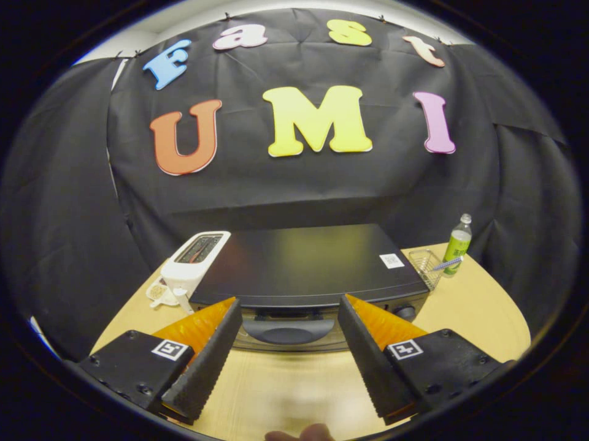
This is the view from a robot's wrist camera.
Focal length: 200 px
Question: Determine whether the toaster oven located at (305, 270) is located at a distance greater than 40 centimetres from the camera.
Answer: No.

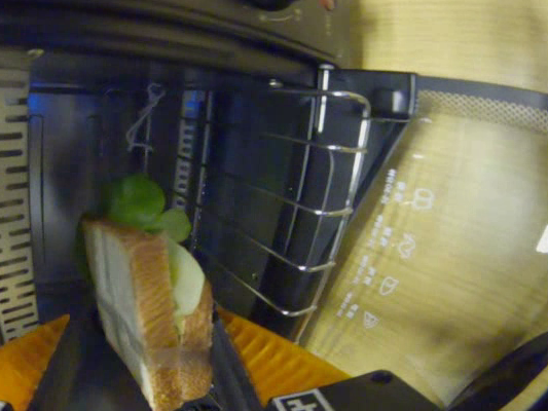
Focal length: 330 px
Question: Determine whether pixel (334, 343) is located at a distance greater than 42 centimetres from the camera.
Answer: No.

